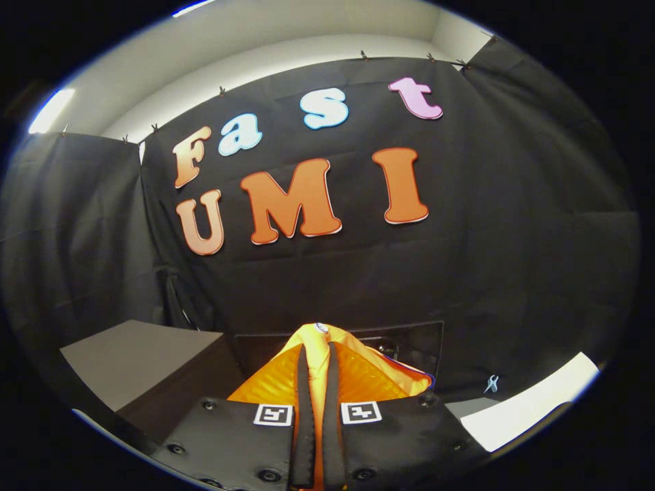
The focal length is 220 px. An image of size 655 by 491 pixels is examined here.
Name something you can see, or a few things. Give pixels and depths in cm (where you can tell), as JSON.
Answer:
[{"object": "dark rectangular panel", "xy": [414, 341]}, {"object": "black cloth wall", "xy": [490, 239], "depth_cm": 70.0}, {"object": "orange garment", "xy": [284, 381]}]

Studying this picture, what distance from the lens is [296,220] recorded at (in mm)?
844

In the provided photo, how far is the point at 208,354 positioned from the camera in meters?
0.317

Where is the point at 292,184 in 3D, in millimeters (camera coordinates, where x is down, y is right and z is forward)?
(-276, -136, 829)

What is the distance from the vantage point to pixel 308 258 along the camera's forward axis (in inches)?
33.60

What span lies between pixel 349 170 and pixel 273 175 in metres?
0.309

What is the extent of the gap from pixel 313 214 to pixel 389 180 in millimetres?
324

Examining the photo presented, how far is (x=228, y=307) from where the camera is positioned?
978 millimetres

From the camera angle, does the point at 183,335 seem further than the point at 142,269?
No

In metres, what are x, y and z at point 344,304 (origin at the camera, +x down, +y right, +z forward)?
(0.269, 0.071, 0.847)

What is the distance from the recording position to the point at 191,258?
0.983m

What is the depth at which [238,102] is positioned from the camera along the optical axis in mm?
827

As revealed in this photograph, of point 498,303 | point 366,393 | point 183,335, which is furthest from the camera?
point 498,303

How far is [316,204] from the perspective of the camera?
822 millimetres

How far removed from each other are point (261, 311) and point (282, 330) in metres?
0.138

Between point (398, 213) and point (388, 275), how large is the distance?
26.7 cm

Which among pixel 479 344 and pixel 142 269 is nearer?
pixel 479 344

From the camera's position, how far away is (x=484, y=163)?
66.5cm
